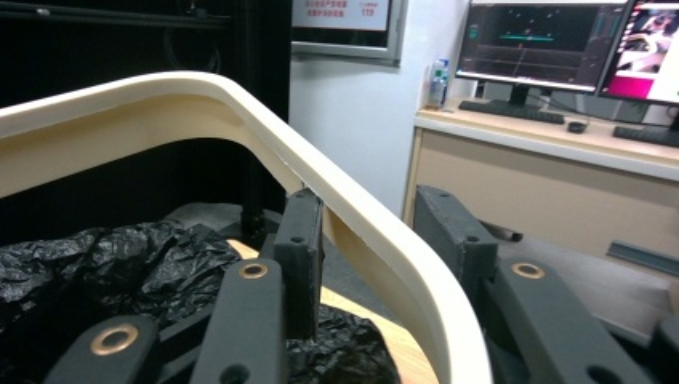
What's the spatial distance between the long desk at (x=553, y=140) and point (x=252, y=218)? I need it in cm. 140.8
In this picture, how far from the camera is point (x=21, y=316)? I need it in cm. 17.4
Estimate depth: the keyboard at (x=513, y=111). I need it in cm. 152.7
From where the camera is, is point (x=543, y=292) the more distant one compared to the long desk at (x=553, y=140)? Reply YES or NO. NO
